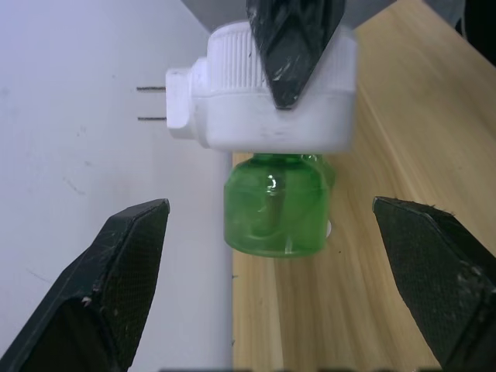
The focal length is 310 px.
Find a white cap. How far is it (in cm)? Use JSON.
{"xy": [221, 108], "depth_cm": 10.5}
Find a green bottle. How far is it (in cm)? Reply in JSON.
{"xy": [276, 194], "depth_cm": 11.7}
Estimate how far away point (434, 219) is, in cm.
7.5
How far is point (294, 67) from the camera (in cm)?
9.0
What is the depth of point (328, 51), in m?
0.095
